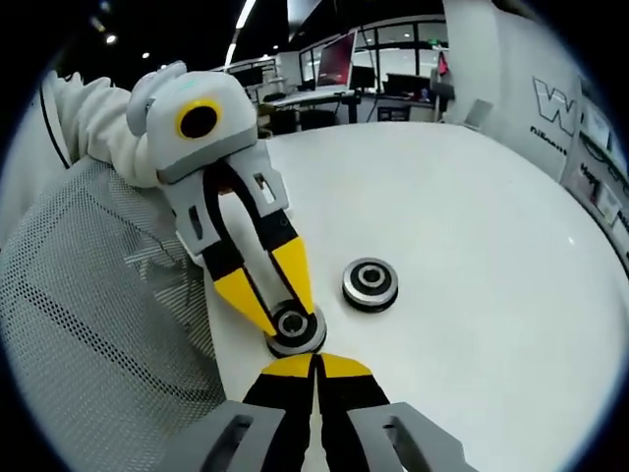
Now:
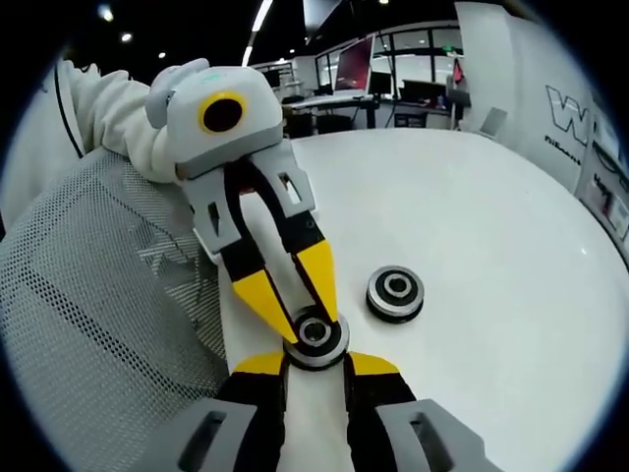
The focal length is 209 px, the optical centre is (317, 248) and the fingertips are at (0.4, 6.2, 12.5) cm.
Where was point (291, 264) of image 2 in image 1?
[268, 261]
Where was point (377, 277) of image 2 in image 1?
[352, 269]
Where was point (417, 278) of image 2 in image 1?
[390, 269]
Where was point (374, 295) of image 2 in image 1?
[349, 286]
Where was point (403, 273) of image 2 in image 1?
[377, 265]
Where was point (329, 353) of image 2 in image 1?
[307, 343]
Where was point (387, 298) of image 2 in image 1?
[361, 288]
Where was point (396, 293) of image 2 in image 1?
[370, 283]
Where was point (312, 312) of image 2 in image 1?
[289, 305]
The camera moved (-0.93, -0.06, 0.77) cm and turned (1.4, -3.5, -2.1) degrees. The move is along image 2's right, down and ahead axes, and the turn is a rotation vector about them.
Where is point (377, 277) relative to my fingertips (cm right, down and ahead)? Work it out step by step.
Match in image 1: (352, 269)
Lens distortion: too large to triangulate
Depth by eye ~ 14.7 cm
Right of the camera ~ 4.4 cm
Down from the camera ~ 2.1 cm
From the fingertips = (right, down, depth) - fingertips = (4.4, 2.1, 14.7) - (0.4, 6.2, 12.5) = (4.0, -4.1, 2.2) cm
Between the fingers? no
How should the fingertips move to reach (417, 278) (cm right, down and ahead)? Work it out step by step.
Match in image 1: (390, 269)
Lens distortion: too large to triangulate
Depth by eye ~ 14.1 cm
Right of the camera ~ 7.4 cm
Down from the camera ~ 2.2 cm
From the fingertips = (right, down, depth) - fingertips = (7.4, 2.2, 14.1) - (0.4, 6.2, 12.5) = (7.0, -4.0, 1.6) cm
Between the fingers? no
